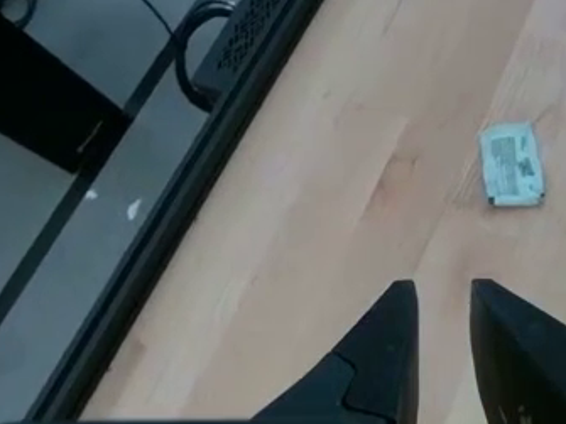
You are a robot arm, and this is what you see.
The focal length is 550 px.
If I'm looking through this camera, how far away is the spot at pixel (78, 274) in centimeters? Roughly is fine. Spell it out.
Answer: one hundred sixty-two centimetres
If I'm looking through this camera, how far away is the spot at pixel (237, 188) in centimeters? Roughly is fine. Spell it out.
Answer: thirty-nine centimetres
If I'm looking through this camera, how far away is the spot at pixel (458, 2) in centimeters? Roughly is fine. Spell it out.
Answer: thirty-seven centimetres
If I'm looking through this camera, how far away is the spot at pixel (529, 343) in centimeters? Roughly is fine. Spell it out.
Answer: seven centimetres
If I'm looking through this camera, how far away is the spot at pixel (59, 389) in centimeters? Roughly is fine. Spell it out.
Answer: thirty-six centimetres
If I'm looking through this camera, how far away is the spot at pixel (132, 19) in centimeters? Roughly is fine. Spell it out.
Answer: two hundred three centimetres
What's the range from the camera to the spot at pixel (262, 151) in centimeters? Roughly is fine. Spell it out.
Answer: thirty-nine centimetres
